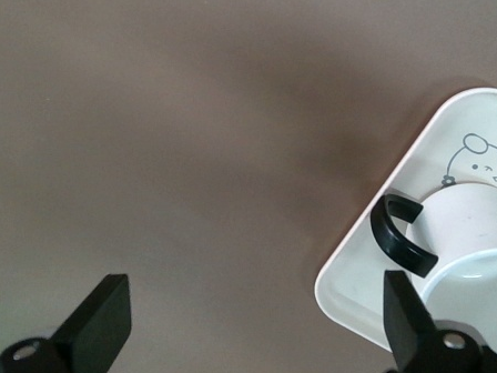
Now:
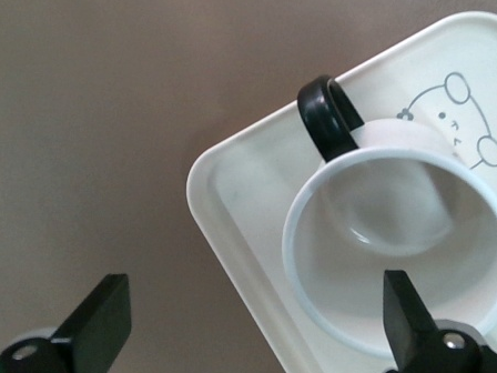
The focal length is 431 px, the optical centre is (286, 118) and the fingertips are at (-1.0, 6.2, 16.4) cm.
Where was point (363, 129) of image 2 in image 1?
[426, 214]
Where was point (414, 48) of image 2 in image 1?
[429, 134]
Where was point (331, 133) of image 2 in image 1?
[412, 256]
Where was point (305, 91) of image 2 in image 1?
[376, 228]
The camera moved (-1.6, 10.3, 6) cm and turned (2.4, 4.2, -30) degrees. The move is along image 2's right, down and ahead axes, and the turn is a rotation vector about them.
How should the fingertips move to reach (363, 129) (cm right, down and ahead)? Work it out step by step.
Same point in image 1: (426, 214)
Lens distortion: small
With the camera's turn undone = (426, 214) rotated by (-2.4, -4.2, 30) degrees = (324, 280)
Shift in y = 280 - 129 = 151 px
Pixels from centre = 280 - 118 = 162 px
Depth = (focal length * move down - pixels from centre * move ahead) / shift = (431 * 10.3 - 162 * 6) / 151 = (4439.3 - 972) / 151 = 3467.3 / 151 = 23.0 cm
Right of the camera = (x - centre x) * depth / focal length = (363 - 286) * 23.0 / 431 = 4.1 cm
Down from the camera = (y - centre y) * depth / focal length = (129 - 118) * 23.0 / 431 = 0.6 cm
From the fingertips = (right, down, depth) - fingertips = (4.1, 0.6, 23.0) - (-1.0, 6.2, 16.4) = (5.1, -5.6, 6.6) cm
Is that point where the fingertips would close? no
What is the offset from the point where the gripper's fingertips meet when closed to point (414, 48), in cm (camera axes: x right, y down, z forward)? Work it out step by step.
Same point in image 1: (429, 134)
Lens distortion: small
With the camera's turn undone = (429, 134) rotated by (-2.4, -4.2, 30) degrees = (366, 211)
Shift in y = 211 - 48 = 163 px
Pixels from centre = 211 - 118 = 93 px
Depth = (focal length * move down - pixels from centre * move ahead) / shift = (431 * 10.3 - 93 * 6) / 163 = (4439.3 - 558) / 163 = 3881.3 / 163 = 23.8 cm
Right of the camera = (x - centre x) * depth / focal length = (414 - 286) * 23.8 / 431 = 7.1 cm
Down from the camera = (y - centre y) * depth / focal length = (48 - 118) * 23.8 / 431 = -3.9 cm
From the fingertips = (right, down, depth) - fingertips = (7.1, -3.9, 23.8) - (-1.0, 6.2, 16.4) = (8.1, -10.1, 7.4) cm
Is that point where the fingertips would close? no
